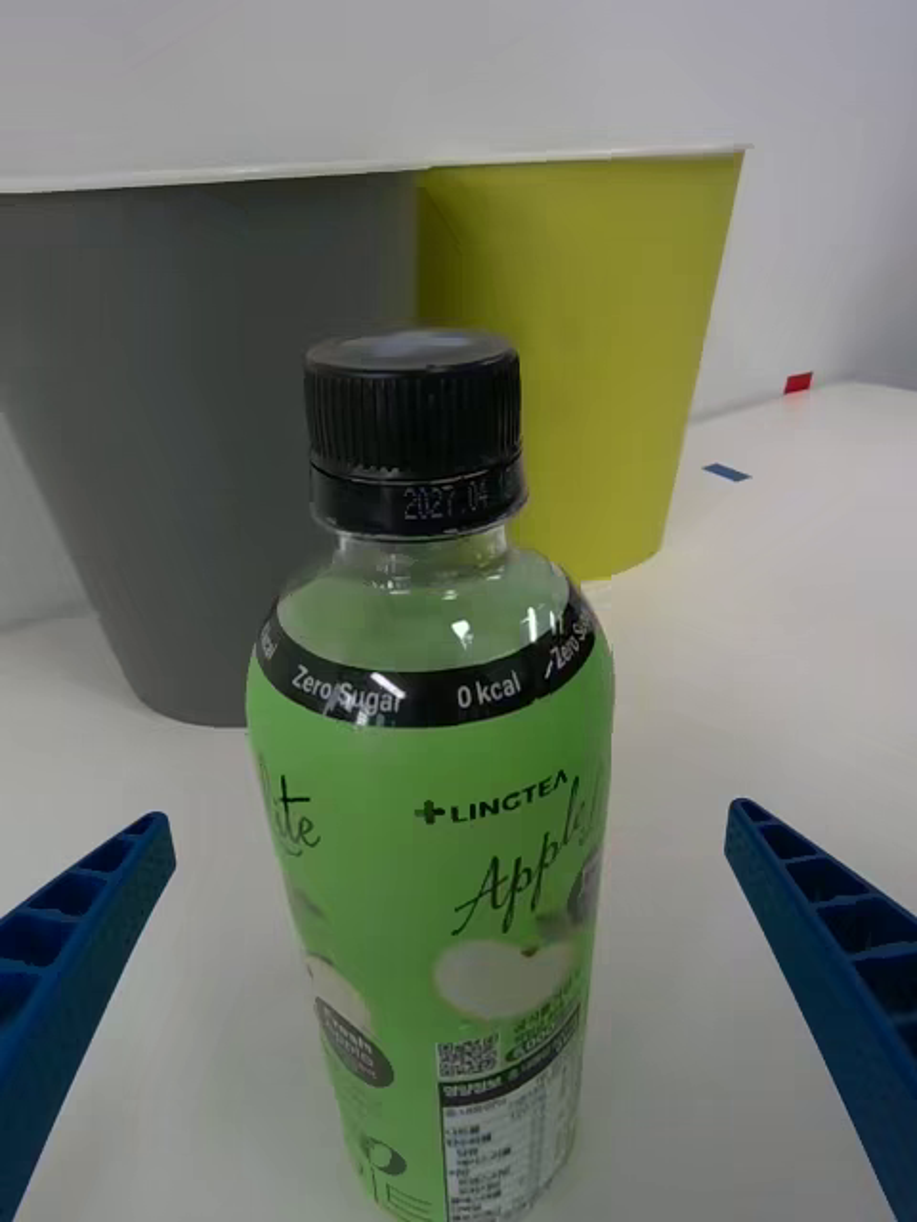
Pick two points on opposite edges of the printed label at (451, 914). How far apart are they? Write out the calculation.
Actual size: about 5.6 cm
Edge pixels: (296, 925), (597, 904)
Size in pixels = sqrt((597 - 296)^2 + (925 - 904)^2) = 302 px
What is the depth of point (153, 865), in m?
0.134
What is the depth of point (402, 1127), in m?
0.154
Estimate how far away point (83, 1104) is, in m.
0.213
